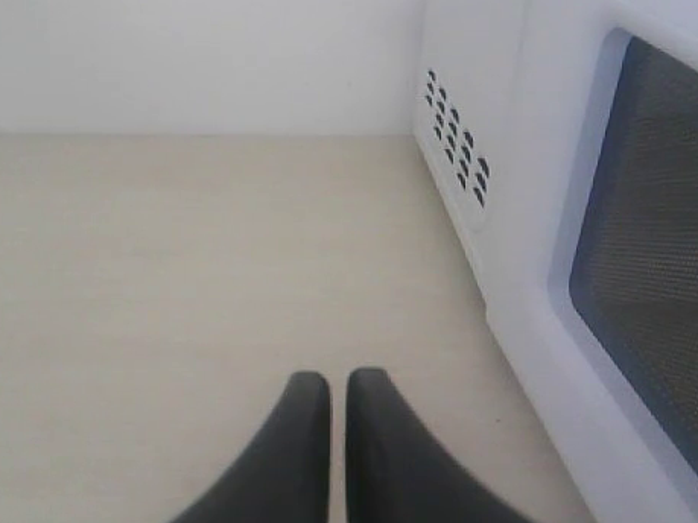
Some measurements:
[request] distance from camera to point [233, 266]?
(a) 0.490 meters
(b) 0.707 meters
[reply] a
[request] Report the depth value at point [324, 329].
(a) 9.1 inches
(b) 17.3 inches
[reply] b
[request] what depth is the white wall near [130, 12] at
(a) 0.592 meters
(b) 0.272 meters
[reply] a
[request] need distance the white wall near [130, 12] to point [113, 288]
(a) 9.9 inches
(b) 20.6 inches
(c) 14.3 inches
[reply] a
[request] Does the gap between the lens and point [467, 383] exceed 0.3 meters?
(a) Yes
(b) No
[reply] a
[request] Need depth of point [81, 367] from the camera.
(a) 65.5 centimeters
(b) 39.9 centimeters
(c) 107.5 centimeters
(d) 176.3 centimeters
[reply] b
